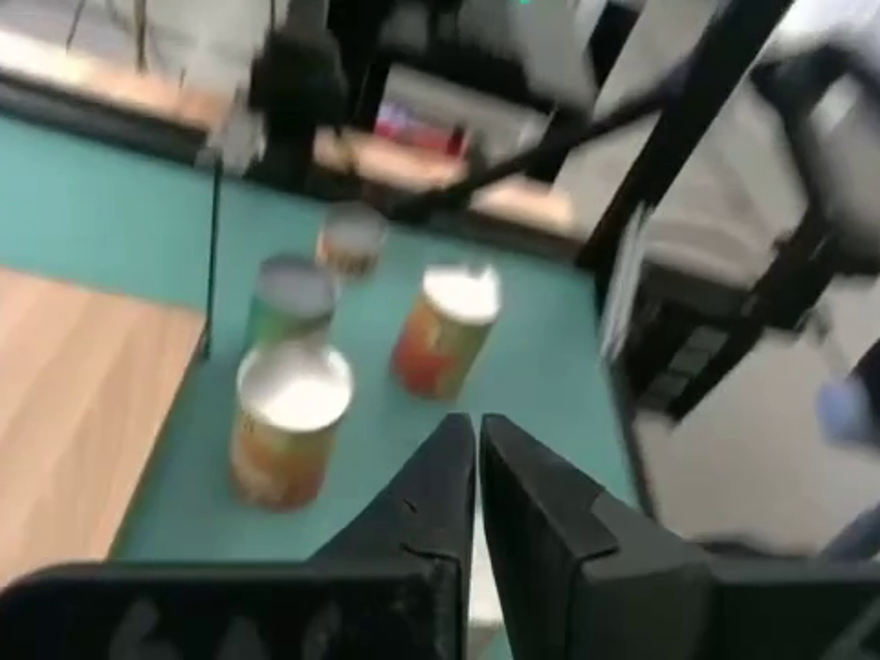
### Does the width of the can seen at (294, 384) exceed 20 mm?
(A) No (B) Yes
B

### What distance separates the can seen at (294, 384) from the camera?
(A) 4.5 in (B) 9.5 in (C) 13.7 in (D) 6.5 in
C

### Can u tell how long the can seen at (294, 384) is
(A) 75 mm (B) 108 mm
B

